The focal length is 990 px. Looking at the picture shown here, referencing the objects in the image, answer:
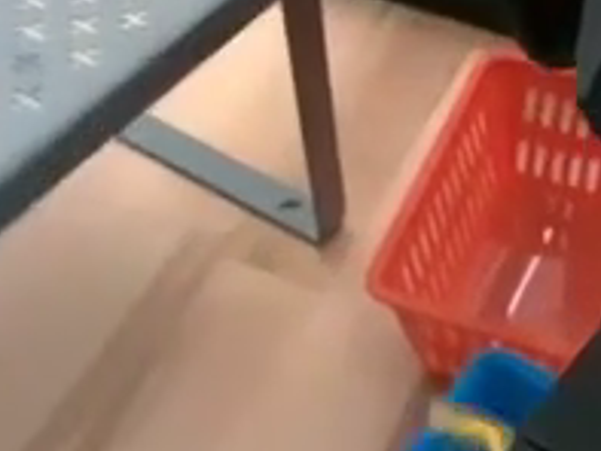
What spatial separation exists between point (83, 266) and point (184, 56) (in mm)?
148

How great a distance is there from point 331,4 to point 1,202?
257 millimetres

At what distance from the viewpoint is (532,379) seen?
0.264 metres

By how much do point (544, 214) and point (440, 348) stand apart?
0.090 m

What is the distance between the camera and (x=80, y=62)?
238mm

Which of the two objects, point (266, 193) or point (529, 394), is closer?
point (529, 394)

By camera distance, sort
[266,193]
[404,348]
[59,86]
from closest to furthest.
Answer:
[59,86]
[404,348]
[266,193]

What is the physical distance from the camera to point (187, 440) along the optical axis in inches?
12.99

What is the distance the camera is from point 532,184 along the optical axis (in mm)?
369

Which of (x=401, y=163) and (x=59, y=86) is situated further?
(x=401, y=163)

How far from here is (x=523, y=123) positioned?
354 mm

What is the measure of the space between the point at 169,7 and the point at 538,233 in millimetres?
174

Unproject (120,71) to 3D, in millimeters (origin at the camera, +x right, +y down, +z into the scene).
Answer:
(-38, -35, 235)

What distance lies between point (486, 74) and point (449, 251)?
0.063 m

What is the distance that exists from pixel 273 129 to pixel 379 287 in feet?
0.449

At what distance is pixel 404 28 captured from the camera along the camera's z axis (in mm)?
436

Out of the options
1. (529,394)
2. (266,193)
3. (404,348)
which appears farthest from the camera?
(266,193)

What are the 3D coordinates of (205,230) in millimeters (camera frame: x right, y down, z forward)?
(-32, 1, 379)

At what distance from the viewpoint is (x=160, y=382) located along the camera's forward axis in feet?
1.126

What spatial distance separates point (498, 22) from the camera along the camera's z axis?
424 millimetres

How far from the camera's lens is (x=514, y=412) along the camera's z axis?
272 mm

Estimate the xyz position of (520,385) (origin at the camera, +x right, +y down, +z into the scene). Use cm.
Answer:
(6.0, 4.4, 26.7)
